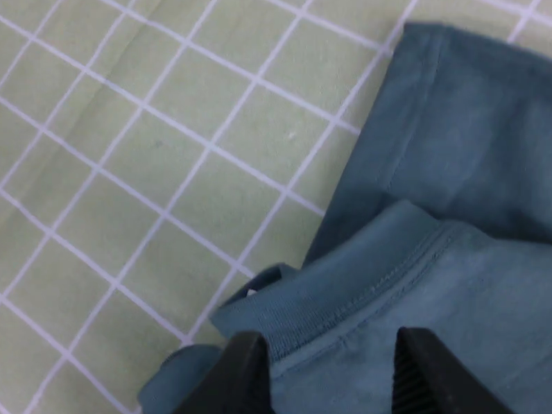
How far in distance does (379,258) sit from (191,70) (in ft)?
0.52

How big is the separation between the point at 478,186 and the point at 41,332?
8.48 inches

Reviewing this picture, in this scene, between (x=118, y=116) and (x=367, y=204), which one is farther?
(x=118, y=116)

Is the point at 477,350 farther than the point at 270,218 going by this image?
No

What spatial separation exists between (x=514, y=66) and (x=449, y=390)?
0.18 m

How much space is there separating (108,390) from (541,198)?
0.20m

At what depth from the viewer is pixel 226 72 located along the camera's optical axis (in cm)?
31.5

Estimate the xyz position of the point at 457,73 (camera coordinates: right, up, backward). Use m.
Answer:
(0.074, 0.054, -0.253)

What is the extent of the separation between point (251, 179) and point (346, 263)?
8.7cm

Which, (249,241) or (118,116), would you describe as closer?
(249,241)

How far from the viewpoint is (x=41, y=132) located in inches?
13.95

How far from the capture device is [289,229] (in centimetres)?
27.3

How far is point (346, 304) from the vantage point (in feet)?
0.70

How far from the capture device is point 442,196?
24.0 cm

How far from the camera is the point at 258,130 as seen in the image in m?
0.30

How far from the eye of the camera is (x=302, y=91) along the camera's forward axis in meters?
0.29

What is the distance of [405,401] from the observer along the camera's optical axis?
0.10m

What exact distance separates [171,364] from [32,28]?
241 mm

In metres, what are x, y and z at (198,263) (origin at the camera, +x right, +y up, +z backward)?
(-0.035, -0.026, -0.287)

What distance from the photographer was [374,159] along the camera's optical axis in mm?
257

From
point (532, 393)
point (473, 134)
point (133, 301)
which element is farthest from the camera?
point (133, 301)

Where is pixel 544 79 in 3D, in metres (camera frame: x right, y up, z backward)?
(0.101, 0.048, -0.234)

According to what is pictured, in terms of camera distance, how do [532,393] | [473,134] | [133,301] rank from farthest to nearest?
[133,301] > [473,134] > [532,393]
